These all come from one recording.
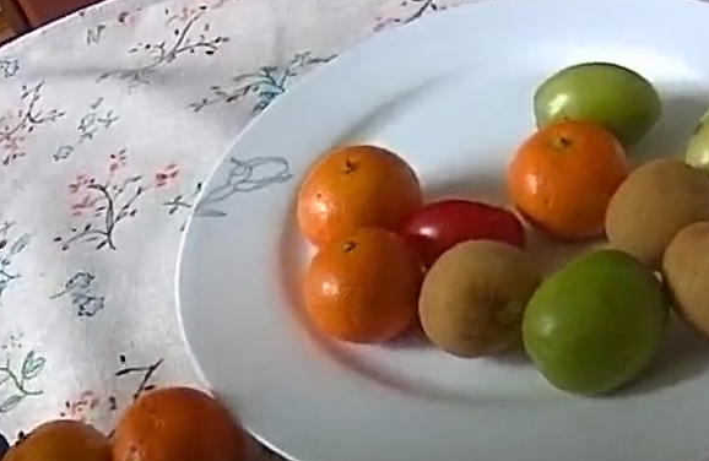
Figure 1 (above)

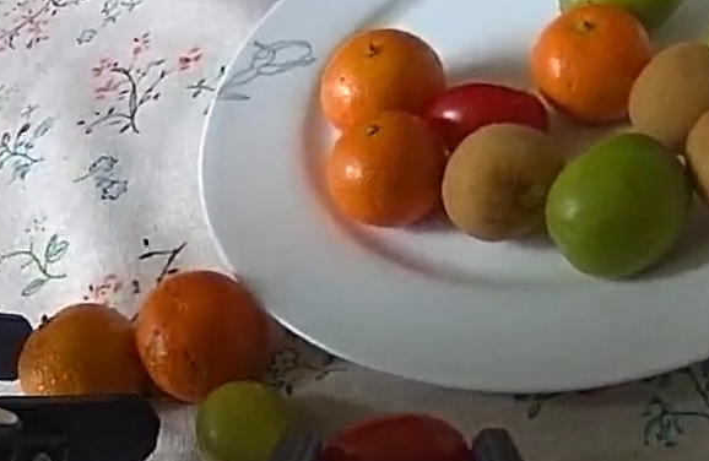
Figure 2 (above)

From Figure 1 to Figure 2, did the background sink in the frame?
No.
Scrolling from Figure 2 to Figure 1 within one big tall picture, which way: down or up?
Up.
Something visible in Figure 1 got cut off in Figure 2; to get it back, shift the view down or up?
Up.
